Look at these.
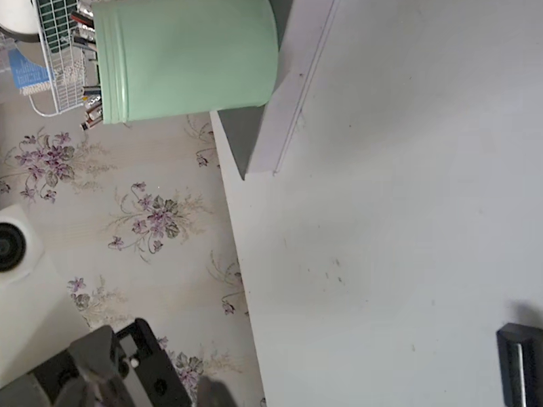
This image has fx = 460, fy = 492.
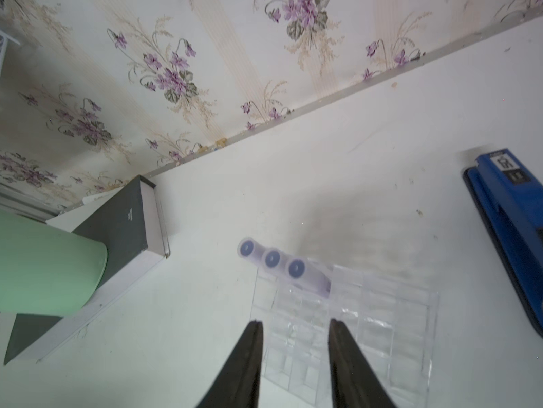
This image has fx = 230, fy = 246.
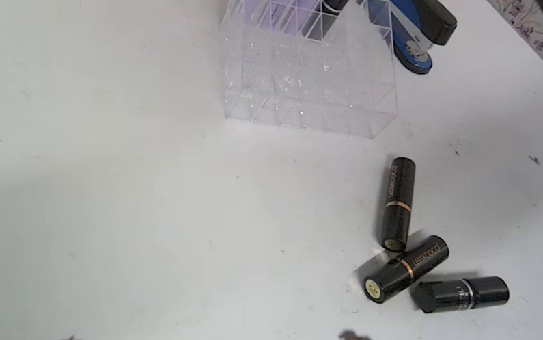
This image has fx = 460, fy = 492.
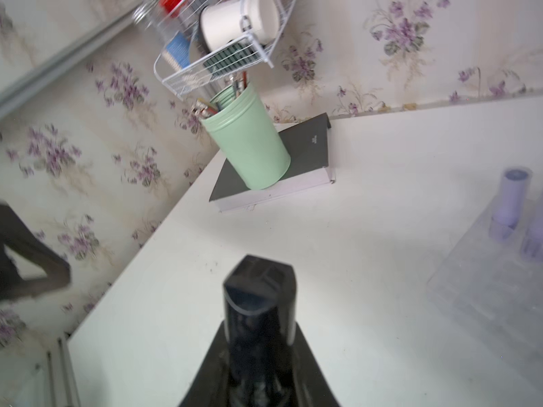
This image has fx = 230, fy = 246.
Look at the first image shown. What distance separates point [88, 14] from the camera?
Point [88, 14] is at a depth of 34.9 centimetres.

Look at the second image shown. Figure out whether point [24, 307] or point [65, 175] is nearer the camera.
Comparing how far point [65, 175] and point [24, 307] are from the camera, the nearer is point [24, 307].

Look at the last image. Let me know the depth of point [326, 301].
Point [326, 301] lies at roughly 30.4 centimetres from the camera.

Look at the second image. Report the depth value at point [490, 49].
Point [490, 49] is at a depth of 28.3 centimetres.

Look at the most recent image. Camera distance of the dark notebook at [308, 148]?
The range from the camera to the dark notebook at [308, 148] is 45.3 centimetres.

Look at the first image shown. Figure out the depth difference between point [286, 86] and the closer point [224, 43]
The front-to-back separation from point [224, 43] back to point [286, 86] is 6.0 centimetres.

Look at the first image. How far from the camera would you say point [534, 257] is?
Point [534, 257] has a depth from the camera of 28.6 centimetres.

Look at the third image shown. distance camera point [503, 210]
From the lens, point [503, 210] is about 46.6 centimetres away.

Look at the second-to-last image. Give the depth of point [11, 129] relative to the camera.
The image puts point [11, 129] at a depth of 29.4 centimetres.

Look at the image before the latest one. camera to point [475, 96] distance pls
The z-distance from the camera to point [475, 96] is 54.0 centimetres.

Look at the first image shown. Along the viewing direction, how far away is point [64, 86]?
Along the camera's viewing axis, point [64, 86] is 53.8 centimetres out.

